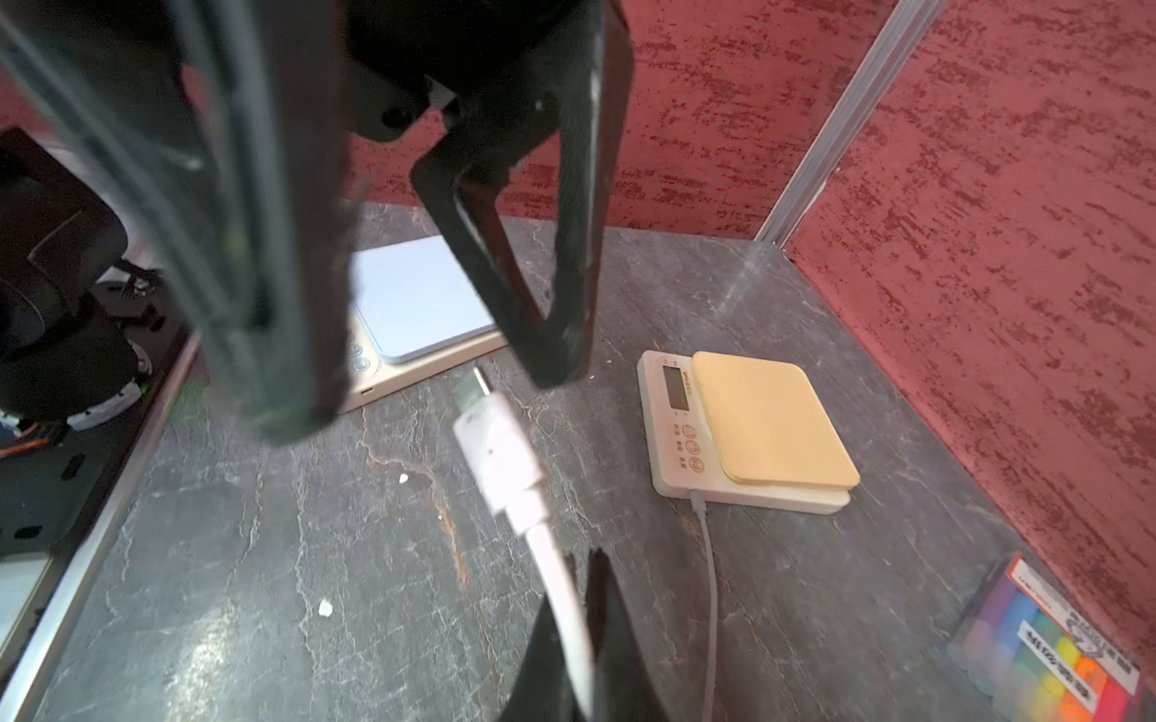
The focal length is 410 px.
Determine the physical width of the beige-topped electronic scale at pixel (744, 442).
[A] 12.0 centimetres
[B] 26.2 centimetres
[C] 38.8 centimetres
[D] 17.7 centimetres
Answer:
D
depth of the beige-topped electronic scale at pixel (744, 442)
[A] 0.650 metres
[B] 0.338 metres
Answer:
B
